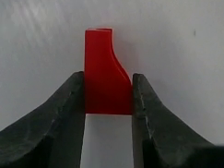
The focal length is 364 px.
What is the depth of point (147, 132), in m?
0.086
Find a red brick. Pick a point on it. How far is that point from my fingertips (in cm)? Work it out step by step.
Where the fingertips would meet: pixel (108, 82), depth ~ 14.9 cm
Red brick: pixel (106, 65), depth ~ 14.4 cm
Ahead = object depth - fingertip depth = 14.4 - 14.9 = -0.5 cm
Right of the fingertips ~ -0.1 cm
Down from the fingertips ~ -0.7 cm
Straight-line distance = sqrt(ahead**2 + right**2 + down**2) = sqrt((-0.5)**2 + (-0.1)**2 + (-0.7)**2) = 0.9 cm
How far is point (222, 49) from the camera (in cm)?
15.3
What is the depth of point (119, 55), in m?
0.155
